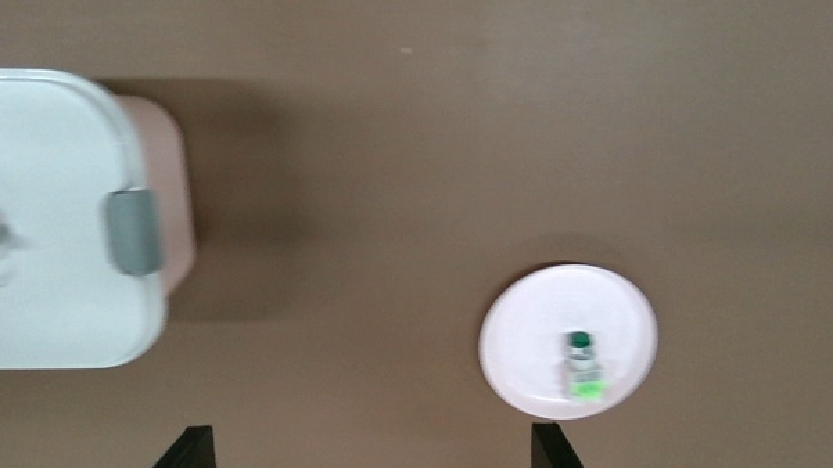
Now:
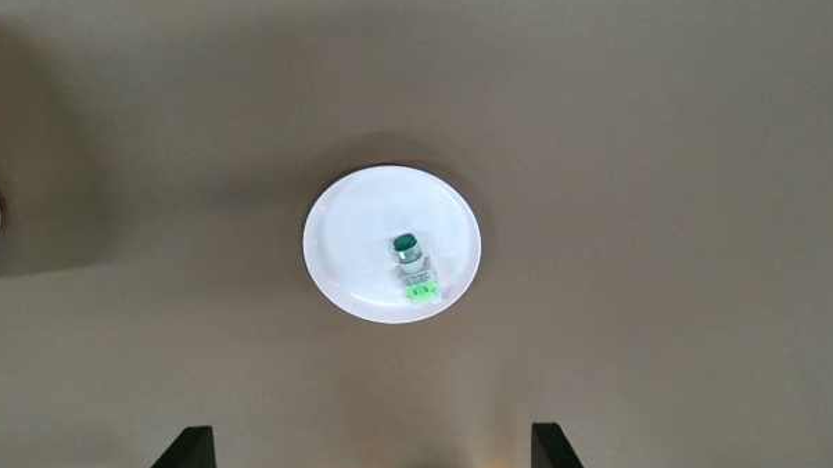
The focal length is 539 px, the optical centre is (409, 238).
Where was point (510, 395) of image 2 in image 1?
out of view
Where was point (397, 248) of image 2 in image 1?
[573, 344]
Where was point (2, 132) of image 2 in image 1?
[226, 178]
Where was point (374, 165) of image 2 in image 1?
[567, 263]
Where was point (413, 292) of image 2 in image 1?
[579, 389]
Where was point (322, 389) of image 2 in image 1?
out of view
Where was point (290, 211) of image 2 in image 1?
[475, 293]
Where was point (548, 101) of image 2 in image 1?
[736, 230]
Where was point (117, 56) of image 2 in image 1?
[361, 128]
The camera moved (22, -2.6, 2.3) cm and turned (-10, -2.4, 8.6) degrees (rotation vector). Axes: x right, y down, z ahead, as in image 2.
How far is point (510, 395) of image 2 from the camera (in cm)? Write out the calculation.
In image 1: out of view, so can't triangulate
Depth by eye ≈ 66.6 cm
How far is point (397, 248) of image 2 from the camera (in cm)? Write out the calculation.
In image 1: (573, 344)
Lens distortion: small
With the camera's turn undone = (573, 344) rotated by (10, 2.4, -8.6) degrees = (602, 223)
Parallax in x = 602 - 397 = 205 px
Pixels from centre = 602 - 409 = 193 px
Depth = (focal length * move right - pixels from centre * move ahead) / parallax = (539 * 22 - 193 * 2.3) / 205 = (11858 - 443.9) / 205 = 11414.1 / 205 = 55.7 cm
